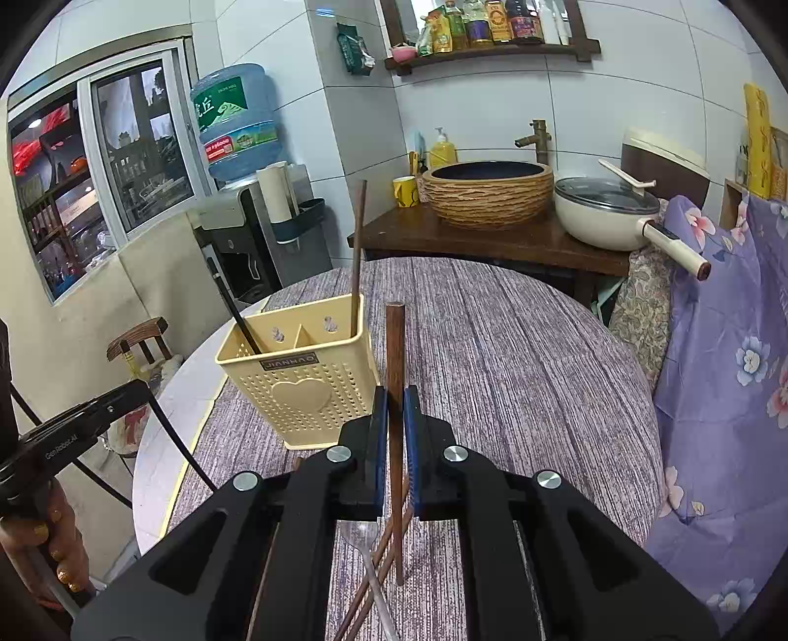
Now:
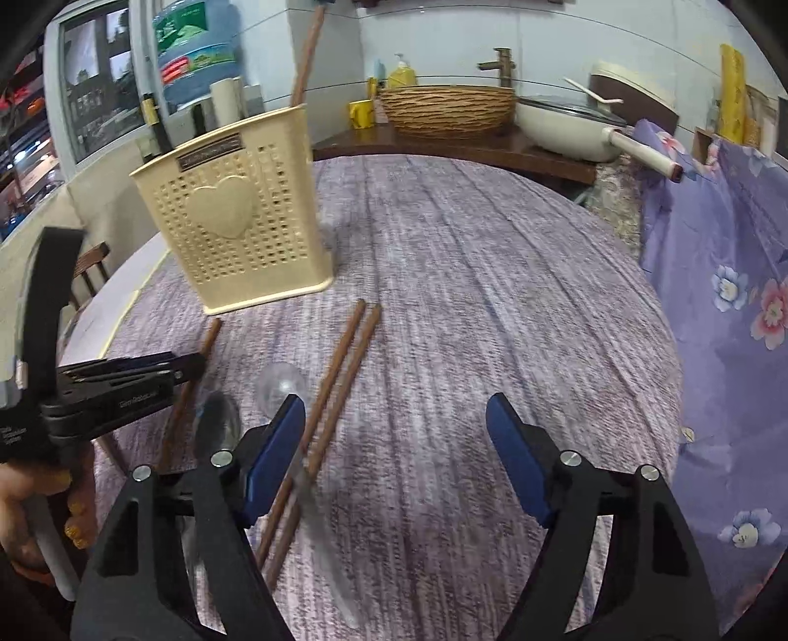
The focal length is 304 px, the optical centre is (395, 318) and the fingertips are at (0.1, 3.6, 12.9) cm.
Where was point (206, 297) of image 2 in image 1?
[288, 439]
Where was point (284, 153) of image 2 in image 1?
[353, 366]
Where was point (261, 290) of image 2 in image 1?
[334, 439]
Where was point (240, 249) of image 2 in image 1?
[318, 417]
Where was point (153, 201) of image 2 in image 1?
[241, 384]
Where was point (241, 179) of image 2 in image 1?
[319, 381]
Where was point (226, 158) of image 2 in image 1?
[305, 367]
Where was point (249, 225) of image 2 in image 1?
[326, 405]
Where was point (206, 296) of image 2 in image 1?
[288, 438]
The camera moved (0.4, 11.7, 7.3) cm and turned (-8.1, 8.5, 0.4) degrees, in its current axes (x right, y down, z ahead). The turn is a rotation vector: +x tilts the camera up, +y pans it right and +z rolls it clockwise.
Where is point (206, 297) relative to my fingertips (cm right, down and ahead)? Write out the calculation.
Same point in image 1: (288, 439)
Lens distortion: too large to triangulate
Depth by eye ~ 24.1 cm
Right of the camera ~ -17.4 cm
Down from the camera ~ -2.0 cm
From the fingertips = (right, down, depth) - fingertips = (-17.4, -2.0, 24.1) - (0.1, 3.6, 12.9) = (-17.5, -5.6, 11.2) cm
Is that point where the fingertips would close? no
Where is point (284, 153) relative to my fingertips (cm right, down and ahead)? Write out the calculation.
Same point in image 1: (353, 366)
Lens distortion: too large to triangulate
Depth by eye ~ 17.2 cm
Right of the camera ~ -7.4 cm
Down from the camera ~ -11.1 cm
From the fingertips = (right, down, depth) - fingertips = (-7.4, -11.1, 17.2) - (0.1, 3.6, 12.9) = (-7.5, -14.7, 4.3) cm
Is that point where the fingertips would close? no
